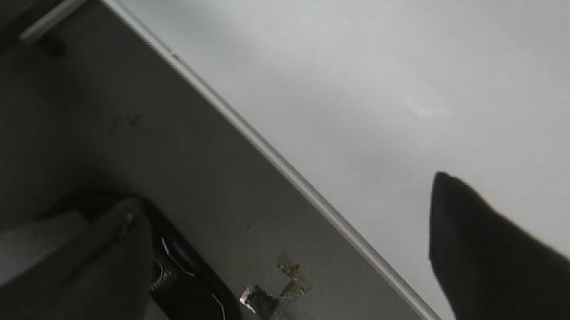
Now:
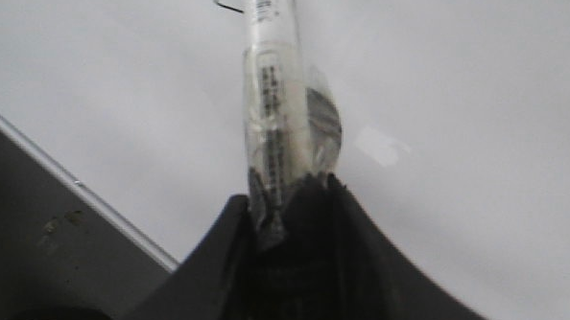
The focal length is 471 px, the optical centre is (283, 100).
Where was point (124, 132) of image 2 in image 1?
[220, 9]
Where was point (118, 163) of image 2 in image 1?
[210, 36]
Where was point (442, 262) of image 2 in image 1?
[450, 114]
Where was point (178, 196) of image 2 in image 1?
[254, 64]
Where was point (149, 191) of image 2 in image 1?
[231, 60]
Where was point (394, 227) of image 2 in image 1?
[419, 87]
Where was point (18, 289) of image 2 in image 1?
[80, 175]
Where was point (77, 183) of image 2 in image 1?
[171, 53]
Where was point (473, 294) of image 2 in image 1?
[469, 139]
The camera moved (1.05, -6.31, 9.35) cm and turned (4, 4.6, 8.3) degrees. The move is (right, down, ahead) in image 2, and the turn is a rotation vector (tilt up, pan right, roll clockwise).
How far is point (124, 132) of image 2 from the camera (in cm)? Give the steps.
Match in image 1: (220, 9)
Lens distortion: small
Corrected for the turn = (220, 9) rotated by (-4, -4.6, -8.3) degrees = (172, 54)
Disparity in y = 54 − 132 = -78 px
Pixels from centre = 54 − 100 = -46 px
Depth = (focal length × move down − pixels from centre × move ahead) ÷ disparity = (471 × (-6.31) − (-46) × 9.35) ÷ (-78) = (-2972.01 − (-430.1)) ÷ (-78) = -2541.91 ÷ (-78) = 32.6 cm
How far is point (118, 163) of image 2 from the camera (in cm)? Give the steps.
Match in image 1: (210, 36)
Lens distortion: small
Corrected for the turn = (210, 36) rotated by (-4, -4.6, -8.3) degrees = (165, 82)
Disparity in y = 82 − 163 = -81 px
Pixels from centre = 82 − 100 = -18 px
Depth = (focal length × move down − pixels from centre × move ahead) ÷ disparity = (471 × (-6.31) − (-18) × 9.35) ÷ (-81) = (-2972.01 − (-168.3)) ÷ (-81) = -2803.71 ÷ (-81) = 34.6 cm
